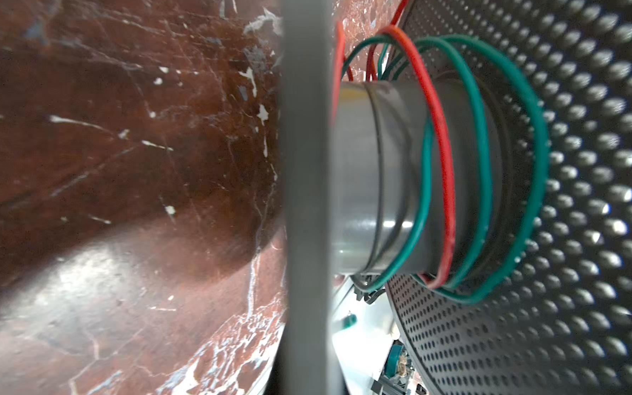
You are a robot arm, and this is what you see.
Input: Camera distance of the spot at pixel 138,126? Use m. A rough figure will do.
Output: ~0.10 m
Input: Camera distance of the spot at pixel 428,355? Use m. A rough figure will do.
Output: ~0.12 m
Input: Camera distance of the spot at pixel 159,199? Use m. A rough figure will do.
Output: ~0.12 m
